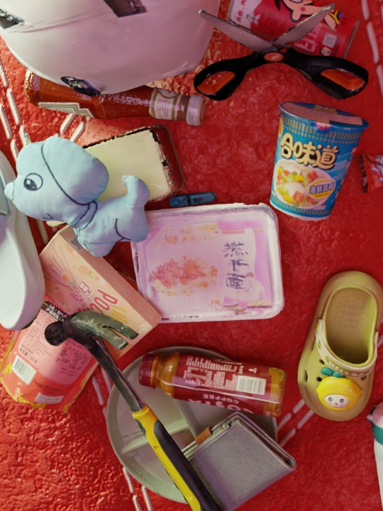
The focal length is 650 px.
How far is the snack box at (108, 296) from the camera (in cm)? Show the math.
Endpoints: (44, 247), (141, 338)
True size ≈ 15.9 cm
Size in the image = sqrt((141 - 44)^2 + (338 - 247)^2) = 133 px
Depth = focal length * true size / size in the image = 650 * 15.9 / 133 = 77.7 cm
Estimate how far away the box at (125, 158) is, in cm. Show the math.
Endpoints: (98, 197), (183, 172)
True size ≈ 10.3 cm
Size in the image = sqrt((183 - 98)^2 + (197 - 172)^2) = 89 px
Depth = focal length * true size / size in the image = 650 * 10.3 / 89 = 75.2 cm
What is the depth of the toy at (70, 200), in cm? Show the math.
Endpoints: (16, 161), (148, 233)
True size ≈ 16.7 cm
Size in the image = sqrt((148 - 16)^2 + (233 - 161)^2) = 150 px
Depth = focal length * true size / size in the image = 650 * 16.7 / 150 = 72.4 cm
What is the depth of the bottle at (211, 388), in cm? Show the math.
Endpoints: (139, 370), (283, 395)
True size ≈ 17.7 cm
Size in the image = sqrt((283 - 139)^2 + (395 - 370)^2) = 146 px
Depth = focal length * true size / size in the image = 650 * 17.7 / 146 = 78.8 cm
